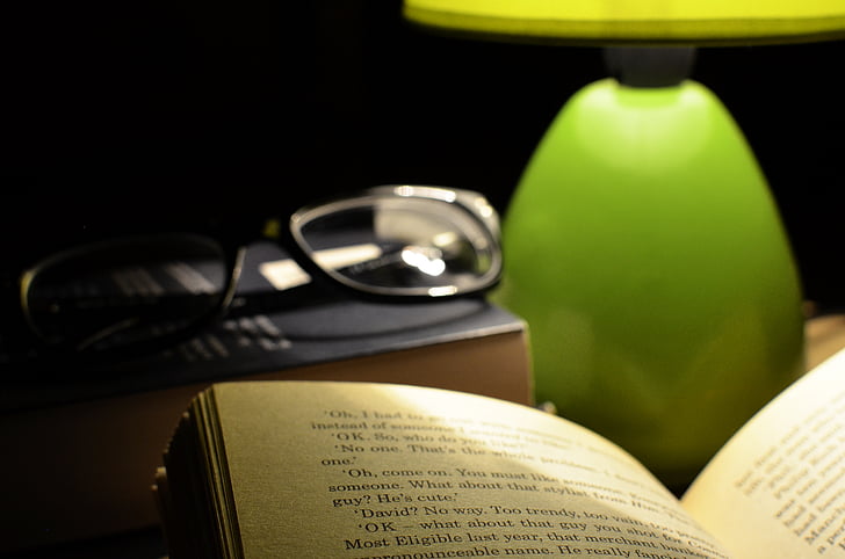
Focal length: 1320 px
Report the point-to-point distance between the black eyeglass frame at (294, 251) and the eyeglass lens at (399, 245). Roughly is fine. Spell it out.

Four centimetres

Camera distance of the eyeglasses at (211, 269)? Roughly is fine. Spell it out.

Thirty-six centimetres

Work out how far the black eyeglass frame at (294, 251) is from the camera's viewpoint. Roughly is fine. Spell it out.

Thirty-four centimetres

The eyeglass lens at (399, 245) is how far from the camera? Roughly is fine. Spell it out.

Thirty-seven centimetres

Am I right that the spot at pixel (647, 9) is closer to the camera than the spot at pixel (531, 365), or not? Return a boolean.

True

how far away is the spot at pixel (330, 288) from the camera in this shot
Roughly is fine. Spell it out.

Thirty-four centimetres

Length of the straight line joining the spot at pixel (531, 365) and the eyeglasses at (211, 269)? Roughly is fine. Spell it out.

Ten centimetres

